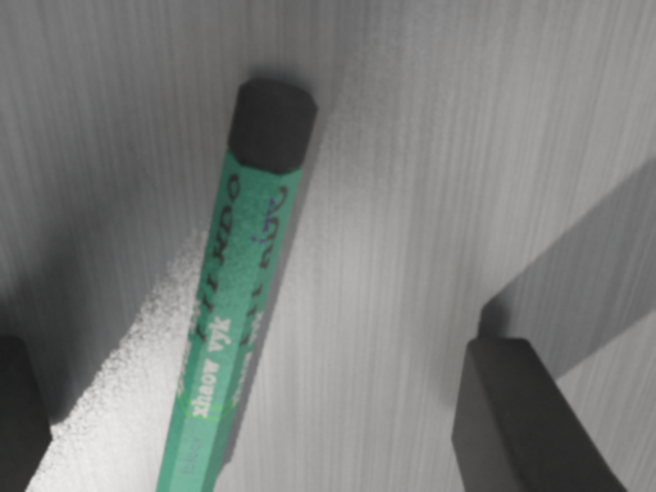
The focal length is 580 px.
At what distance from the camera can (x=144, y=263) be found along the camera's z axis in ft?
0.267

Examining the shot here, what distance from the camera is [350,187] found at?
77mm

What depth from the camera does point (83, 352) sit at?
0.290 feet

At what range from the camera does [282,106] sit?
62 mm

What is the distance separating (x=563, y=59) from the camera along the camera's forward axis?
70 millimetres

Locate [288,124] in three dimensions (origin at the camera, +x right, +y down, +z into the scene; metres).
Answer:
(-0.004, -0.013, 0.063)

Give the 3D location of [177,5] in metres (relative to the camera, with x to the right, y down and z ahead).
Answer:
(-0.017, -0.027, 0.066)

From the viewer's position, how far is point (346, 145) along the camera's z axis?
2.93 inches

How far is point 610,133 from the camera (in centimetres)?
7.5

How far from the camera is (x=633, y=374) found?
95 millimetres

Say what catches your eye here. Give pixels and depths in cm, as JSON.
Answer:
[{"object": "pencil", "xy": [235, 276], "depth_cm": 7.3}]
